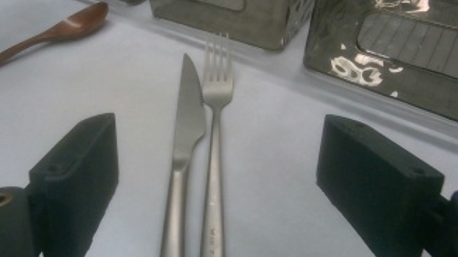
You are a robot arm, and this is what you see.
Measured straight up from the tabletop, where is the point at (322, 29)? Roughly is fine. roughly 40 millimetres
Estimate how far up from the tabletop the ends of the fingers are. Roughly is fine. roughly 80 millimetres
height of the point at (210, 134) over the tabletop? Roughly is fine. roughly 0 millimetres
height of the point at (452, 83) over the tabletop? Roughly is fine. roughly 31 millimetres
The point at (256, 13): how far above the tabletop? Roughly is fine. roughly 36 millimetres
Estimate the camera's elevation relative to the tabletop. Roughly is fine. roughly 167 millimetres
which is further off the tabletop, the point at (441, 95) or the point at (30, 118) the point at (441, 95)
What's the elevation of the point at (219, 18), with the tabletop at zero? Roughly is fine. roughly 22 millimetres
